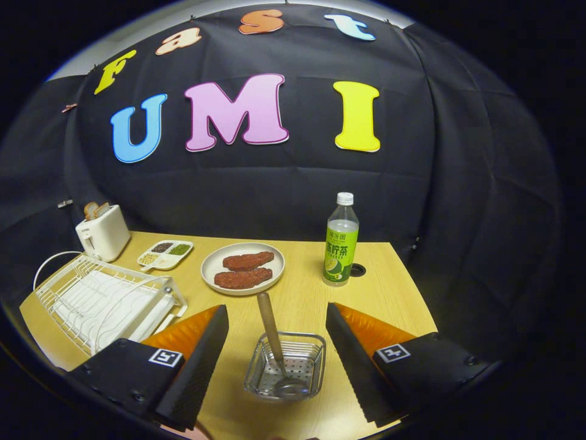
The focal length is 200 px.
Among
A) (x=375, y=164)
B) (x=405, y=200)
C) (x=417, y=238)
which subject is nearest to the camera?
(x=375, y=164)

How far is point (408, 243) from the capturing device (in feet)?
2.423

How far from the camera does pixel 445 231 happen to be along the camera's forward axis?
57.9 centimetres

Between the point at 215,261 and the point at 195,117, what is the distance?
0.536m

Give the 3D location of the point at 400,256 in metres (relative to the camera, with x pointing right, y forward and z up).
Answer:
(0.468, 0.766, -0.177)

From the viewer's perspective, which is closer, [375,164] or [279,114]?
[279,114]

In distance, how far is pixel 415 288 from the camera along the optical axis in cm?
35.5

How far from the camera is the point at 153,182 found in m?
0.611

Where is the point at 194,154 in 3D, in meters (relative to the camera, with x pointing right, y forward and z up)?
(-0.324, 0.578, 0.257)

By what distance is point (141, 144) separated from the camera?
1.781 feet

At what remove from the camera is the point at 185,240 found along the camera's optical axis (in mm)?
591

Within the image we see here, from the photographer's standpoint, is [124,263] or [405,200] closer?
[124,263]

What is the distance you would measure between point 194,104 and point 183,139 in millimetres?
149

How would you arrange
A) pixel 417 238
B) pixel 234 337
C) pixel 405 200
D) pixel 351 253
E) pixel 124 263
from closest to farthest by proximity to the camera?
pixel 234 337, pixel 351 253, pixel 124 263, pixel 405 200, pixel 417 238

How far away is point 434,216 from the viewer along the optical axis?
0.633 m

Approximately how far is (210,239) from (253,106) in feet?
1.673

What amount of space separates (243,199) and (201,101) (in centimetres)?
43.0

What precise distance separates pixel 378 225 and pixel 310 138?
0.424 m

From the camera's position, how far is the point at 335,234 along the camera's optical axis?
0.347m

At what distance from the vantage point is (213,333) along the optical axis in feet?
0.309

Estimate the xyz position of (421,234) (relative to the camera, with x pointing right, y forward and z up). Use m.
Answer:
(0.540, 0.710, -0.064)

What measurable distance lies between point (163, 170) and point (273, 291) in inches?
23.94
